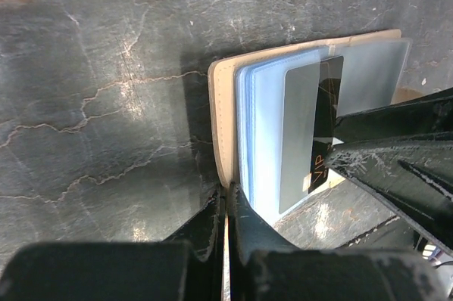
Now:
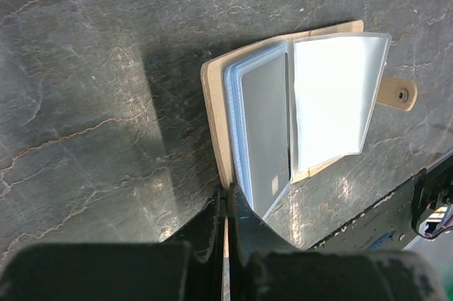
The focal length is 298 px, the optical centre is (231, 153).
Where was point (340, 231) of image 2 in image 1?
[354, 242]
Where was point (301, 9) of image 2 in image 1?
[374, 8]
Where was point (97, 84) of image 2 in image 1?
[193, 30]
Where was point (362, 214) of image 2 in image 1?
[375, 229]
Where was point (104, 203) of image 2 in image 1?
[168, 160]
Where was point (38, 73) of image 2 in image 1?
[145, 3]
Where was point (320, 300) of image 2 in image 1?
on the gripper
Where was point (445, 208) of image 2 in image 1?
hidden
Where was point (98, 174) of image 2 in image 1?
[170, 127]
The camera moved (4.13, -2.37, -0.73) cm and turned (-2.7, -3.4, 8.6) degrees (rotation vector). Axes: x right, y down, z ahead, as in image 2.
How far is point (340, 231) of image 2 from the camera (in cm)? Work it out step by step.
Match in image 1: (354, 242)
Lens distortion: small
With the camera's turn undone = (354, 242) rotated by (2.7, 3.4, -8.6) degrees = (385, 208)
Parallax in x = 385 − 340 = 45 px
Pixels from centre = 385 − 231 = 154 px
Depth = (focal length × move right − pixels from centre × move ahead) / parallax = (298 × 4.13 − 154 × (-0.73)) / 45 = (1230.74 − (-112.42)) / 45 = 1343.16 / 45 = 29.8 cm
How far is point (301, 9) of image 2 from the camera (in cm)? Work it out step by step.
Match in image 1: (374, 8)
Lens distortion: small
With the camera's turn undone = (374, 8) rotated by (2.7, 3.4, -8.6) degrees = (375, -37)
Parallax in x = 375 − 301 = 74 px
Pixels from centre = 375 − 231 = 144 px
Depth = (focal length × move right − pixels from centre × move ahead) / parallax = (298 × 4.13 − 144 × (-0.73)) / 74 = (1230.74 − (-105.12)) / 74 = 1335.86 / 74 = 18.1 cm
